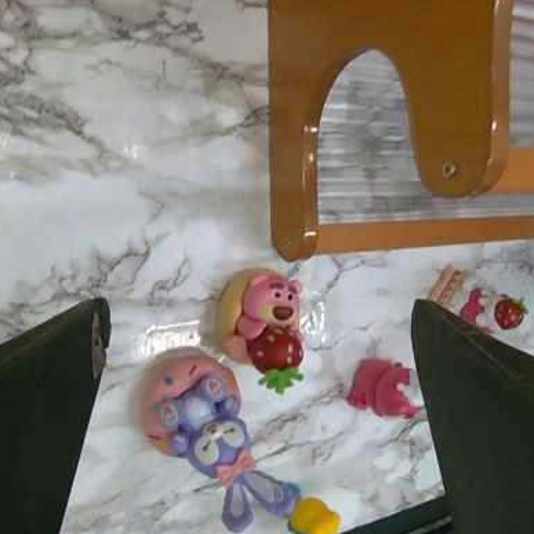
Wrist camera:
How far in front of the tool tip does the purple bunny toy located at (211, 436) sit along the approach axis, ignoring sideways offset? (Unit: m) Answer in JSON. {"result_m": 0.030}
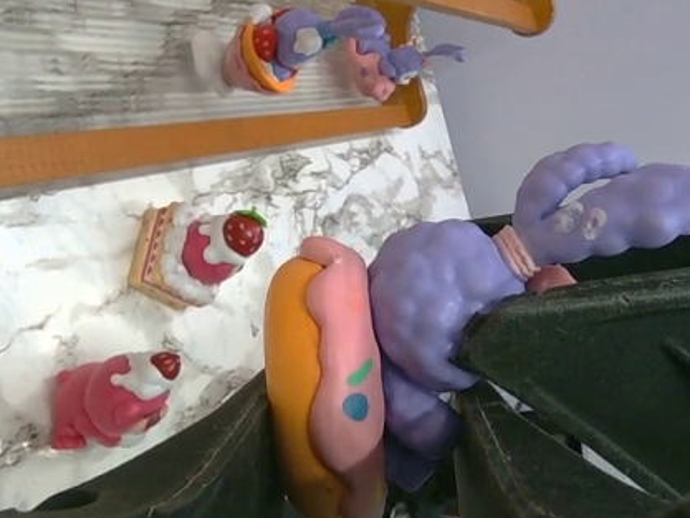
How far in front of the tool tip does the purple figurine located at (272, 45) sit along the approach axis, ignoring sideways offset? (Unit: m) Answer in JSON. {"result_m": 0.254}
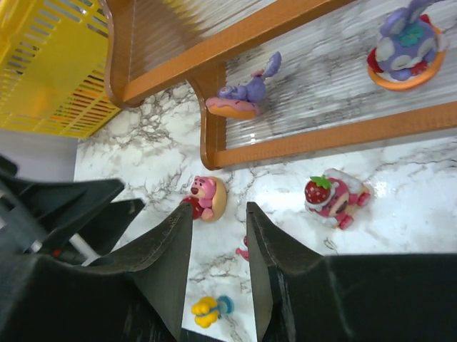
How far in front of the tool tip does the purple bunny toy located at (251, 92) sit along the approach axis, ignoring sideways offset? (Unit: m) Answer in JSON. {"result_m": 0.188}
